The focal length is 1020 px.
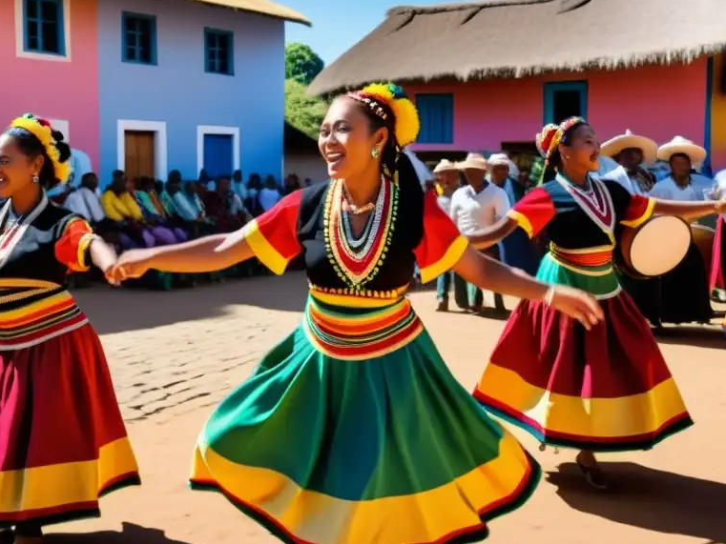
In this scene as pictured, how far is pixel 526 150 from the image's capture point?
2360 centimetres

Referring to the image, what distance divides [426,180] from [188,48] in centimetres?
755

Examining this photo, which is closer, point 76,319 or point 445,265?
point 445,265

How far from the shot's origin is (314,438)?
11.5 ft

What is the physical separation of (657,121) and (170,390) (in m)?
16.5

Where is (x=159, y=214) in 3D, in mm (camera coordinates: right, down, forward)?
(-3322, -935, 16706)

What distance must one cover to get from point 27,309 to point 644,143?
9.03m

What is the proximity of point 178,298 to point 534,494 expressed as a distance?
902 cm

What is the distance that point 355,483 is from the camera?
134 inches

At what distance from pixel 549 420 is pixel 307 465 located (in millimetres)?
2101

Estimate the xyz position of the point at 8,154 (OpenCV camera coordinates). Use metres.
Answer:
(-1.50, -0.50, 4.31)

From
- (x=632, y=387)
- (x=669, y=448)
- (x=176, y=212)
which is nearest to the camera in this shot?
(x=632, y=387)

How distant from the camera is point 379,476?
3.40 meters

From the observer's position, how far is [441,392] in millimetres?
3652

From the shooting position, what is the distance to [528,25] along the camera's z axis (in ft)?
79.6

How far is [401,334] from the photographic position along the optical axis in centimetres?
367

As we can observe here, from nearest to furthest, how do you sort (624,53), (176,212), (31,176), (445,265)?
(445,265)
(31,176)
(176,212)
(624,53)

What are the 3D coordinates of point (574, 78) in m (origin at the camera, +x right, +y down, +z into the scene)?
(4.73, -4.33, 22.89)

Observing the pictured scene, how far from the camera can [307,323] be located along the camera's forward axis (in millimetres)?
3773

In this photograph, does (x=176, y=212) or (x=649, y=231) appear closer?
(x=649, y=231)

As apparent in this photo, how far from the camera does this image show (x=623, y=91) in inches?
876

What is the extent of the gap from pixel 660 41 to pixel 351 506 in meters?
19.6

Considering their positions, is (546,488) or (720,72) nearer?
(546,488)
